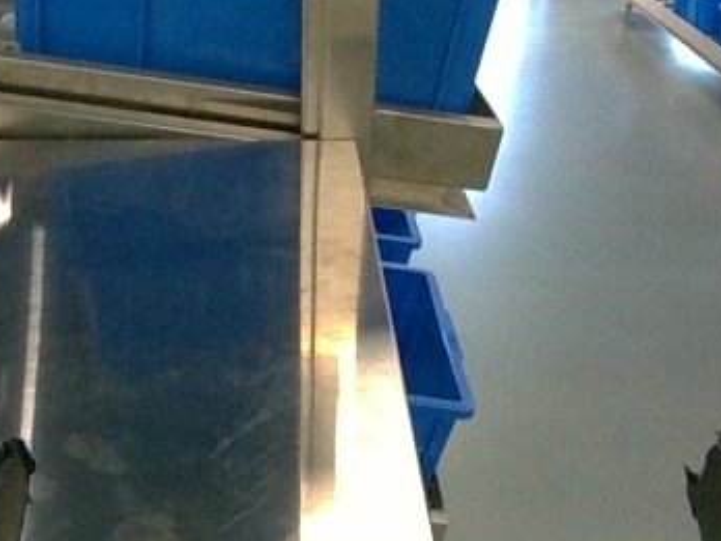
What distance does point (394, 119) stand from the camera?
808 mm

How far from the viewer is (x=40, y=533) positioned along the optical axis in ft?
1.130

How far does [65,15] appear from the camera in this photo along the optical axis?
77.8 cm

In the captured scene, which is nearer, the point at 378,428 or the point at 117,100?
the point at 378,428

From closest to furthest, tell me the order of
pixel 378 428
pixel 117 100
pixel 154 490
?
pixel 154 490, pixel 378 428, pixel 117 100

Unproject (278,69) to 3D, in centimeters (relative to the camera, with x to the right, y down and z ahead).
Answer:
(-8.1, -19.7, 81.1)

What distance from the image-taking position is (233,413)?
1.392 feet

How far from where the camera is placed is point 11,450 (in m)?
0.099

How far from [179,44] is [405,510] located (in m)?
0.569

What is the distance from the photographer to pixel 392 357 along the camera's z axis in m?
0.476

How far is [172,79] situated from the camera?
76.8 centimetres

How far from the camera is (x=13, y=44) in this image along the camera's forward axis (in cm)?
88.8

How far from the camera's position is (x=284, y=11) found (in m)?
0.783

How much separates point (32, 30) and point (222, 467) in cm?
57.2

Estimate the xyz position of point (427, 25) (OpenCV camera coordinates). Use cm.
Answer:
(6.2, -23.2, 79.8)

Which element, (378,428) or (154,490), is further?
(378,428)

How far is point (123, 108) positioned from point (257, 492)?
49.8 centimetres

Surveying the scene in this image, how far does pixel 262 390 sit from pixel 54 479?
11.7 cm

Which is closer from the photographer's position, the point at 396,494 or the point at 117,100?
the point at 396,494

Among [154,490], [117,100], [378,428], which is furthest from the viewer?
[117,100]

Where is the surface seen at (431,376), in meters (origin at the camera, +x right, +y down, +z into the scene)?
(0.102, 0.155, 1.232)

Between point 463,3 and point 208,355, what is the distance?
0.475 metres

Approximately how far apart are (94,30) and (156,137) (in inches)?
5.30
